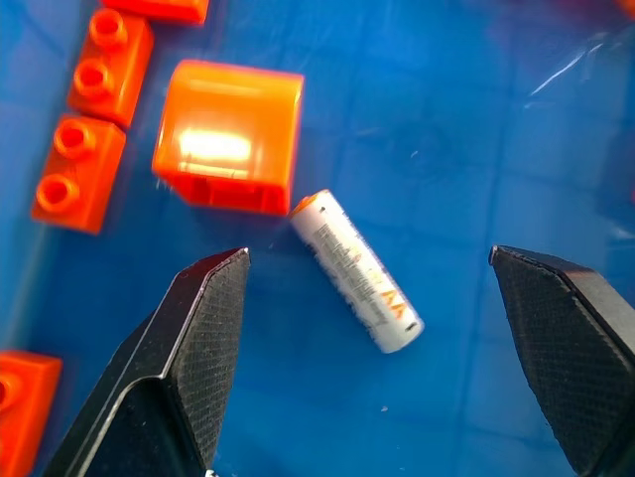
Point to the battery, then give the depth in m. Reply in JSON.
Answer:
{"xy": [356, 271], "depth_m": 0.122}

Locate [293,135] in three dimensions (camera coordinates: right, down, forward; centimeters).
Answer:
(-0.5, -2.9, 10.9)

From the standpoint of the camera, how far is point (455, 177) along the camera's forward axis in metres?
0.144

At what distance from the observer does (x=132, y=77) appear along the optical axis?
13.1cm

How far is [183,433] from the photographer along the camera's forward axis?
6.3 centimetres

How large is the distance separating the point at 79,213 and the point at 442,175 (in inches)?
4.80

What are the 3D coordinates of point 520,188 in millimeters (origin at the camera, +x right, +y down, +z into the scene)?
(77, -19, 145)

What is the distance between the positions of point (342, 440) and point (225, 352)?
0.069 metres

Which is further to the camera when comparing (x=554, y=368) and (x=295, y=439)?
(x=295, y=439)

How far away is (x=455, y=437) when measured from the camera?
0.129 m

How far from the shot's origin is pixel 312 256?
5.27 inches

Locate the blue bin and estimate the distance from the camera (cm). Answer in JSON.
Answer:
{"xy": [476, 149], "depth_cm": 14.6}

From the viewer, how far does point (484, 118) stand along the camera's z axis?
0.148 meters

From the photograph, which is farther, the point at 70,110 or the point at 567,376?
the point at 70,110

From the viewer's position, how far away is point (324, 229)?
0.403ft

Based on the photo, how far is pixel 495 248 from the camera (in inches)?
4.04

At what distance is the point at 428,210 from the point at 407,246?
1.6 centimetres

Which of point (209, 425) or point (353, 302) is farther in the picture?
point (353, 302)
